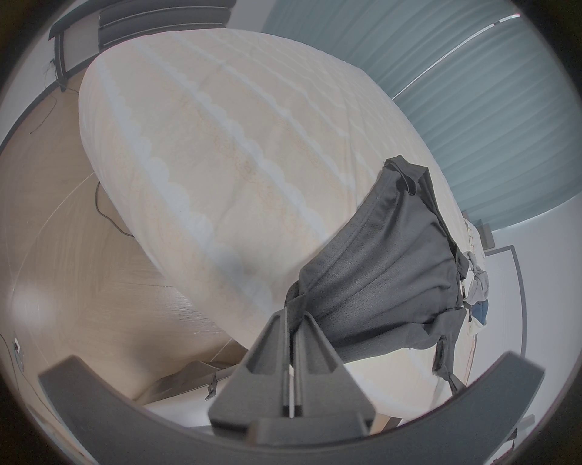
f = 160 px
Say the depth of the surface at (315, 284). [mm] about 119mm
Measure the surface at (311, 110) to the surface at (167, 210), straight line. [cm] about 22.0cm
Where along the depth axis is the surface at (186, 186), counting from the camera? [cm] about 9.6cm
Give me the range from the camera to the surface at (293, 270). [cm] about 11.6cm
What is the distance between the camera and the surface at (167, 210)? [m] about 0.089m
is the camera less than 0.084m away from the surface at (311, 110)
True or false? false
